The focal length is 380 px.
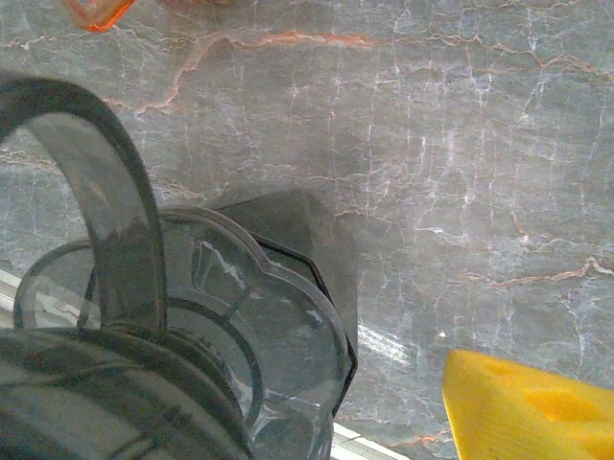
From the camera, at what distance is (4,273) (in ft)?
0.705

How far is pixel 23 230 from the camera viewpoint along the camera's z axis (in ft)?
0.692

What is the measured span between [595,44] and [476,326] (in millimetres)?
145

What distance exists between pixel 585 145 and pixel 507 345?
0.107m

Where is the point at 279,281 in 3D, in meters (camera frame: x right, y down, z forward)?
(-0.008, 0.013, 0.090)

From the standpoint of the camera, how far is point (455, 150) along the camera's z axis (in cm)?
18.3

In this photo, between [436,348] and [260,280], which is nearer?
[260,280]

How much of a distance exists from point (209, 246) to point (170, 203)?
121mm

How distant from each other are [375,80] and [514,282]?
0.123 meters

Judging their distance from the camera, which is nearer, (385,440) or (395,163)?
(395,163)

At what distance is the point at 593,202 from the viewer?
18.1 centimetres

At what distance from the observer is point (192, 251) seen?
0.302 feet

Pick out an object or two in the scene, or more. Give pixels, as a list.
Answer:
- dripper (192, 326)

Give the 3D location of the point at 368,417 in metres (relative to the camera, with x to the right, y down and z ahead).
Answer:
(0.033, 0.108, 0.211)

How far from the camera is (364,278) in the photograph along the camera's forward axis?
0.648ft

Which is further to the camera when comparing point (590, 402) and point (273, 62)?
point (273, 62)

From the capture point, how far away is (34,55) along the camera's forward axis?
19.3 centimetres

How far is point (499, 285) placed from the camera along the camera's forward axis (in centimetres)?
19.2
